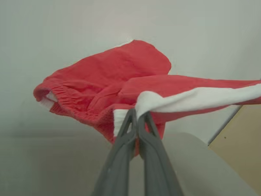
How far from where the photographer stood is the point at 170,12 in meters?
0.425

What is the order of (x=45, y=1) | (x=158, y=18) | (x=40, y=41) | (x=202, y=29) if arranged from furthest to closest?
(x=202, y=29) → (x=158, y=18) → (x=40, y=41) → (x=45, y=1)

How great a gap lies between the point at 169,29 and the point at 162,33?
0.091ft

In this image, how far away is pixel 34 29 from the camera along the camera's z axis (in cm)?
29.6

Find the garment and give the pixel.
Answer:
(109, 78)

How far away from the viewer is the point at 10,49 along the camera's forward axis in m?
0.292

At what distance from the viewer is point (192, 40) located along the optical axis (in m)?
0.514

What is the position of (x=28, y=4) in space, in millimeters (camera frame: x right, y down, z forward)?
(-179, -164, 271)

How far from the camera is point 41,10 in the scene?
286 millimetres

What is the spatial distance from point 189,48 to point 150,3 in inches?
8.54

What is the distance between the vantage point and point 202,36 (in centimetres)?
52.6

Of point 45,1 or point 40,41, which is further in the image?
point 40,41

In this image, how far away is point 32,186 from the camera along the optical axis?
0.757 ft

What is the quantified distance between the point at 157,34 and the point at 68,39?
0.783ft

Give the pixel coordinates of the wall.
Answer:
(9, 32)

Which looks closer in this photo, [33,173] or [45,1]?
[33,173]

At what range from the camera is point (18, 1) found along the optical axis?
0.864 ft

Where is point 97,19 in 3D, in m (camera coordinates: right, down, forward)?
(-0.071, -0.170, 0.343)

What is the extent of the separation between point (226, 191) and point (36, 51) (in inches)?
22.61
